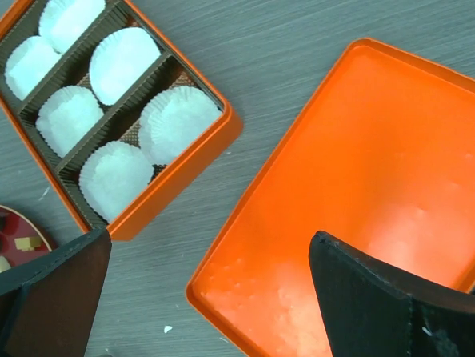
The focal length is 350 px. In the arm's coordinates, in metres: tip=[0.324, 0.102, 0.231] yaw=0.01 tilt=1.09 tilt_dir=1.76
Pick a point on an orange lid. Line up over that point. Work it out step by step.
Orange lid: at (409, 167)
Going straight down, the gripper lands at: (279, 250)
Offset right in the image ~ 0.124 m
Offset up in the image ~ 0.075 m
Image right, in the arm's axes = (cos(yaw), sin(yaw)) = (cos(0.01), sin(0.01)) = (1.000, 0.010)
Image up, in the arm's axes = (-sin(yaw), cos(yaw)) = (-0.010, 1.000)
Move = offset right * image right + offset up * image up = 0.124 * (1.000, 0.010) + 0.075 * (-0.010, 1.000) = (0.123, 0.076) m
Target = tip + move = (0.324, 0.102) + (0.123, 0.076) = (0.447, 0.178) m
Distance to move = sqrt(0.123**2 + 0.076**2) = 0.145 m
Lined up already (within 0.02 m)? 0.145 >= 0.02, so no
